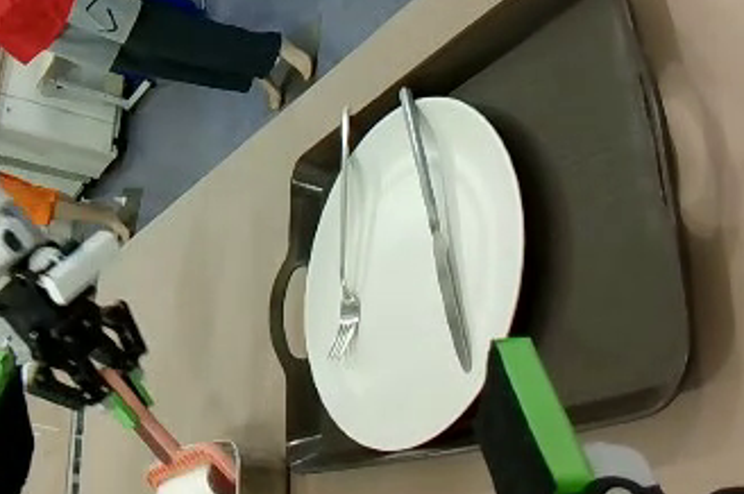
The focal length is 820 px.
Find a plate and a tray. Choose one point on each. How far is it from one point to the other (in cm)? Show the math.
Plate: at (416, 273), depth ≈ 58.5 cm
Tray: at (609, 159), depth ≈ 46.0 cm
Gap across the image ≈ 12.7 cm
Depth gap = 58.5 - 46.0 = 12.5 cm
Straight-line distance = √(gap across the image² + depth gap²) = √(12.7² + 12.5²) = 17.8 cm
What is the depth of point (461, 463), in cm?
50.7
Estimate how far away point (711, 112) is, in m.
0.403
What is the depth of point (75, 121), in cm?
500.6
